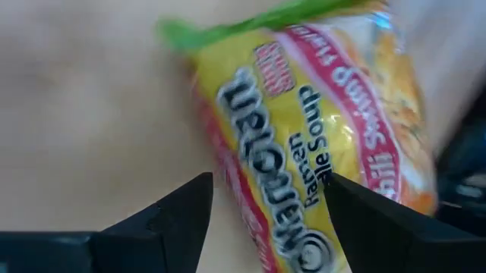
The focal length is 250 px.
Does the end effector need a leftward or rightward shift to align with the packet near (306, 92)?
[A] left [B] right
[B]
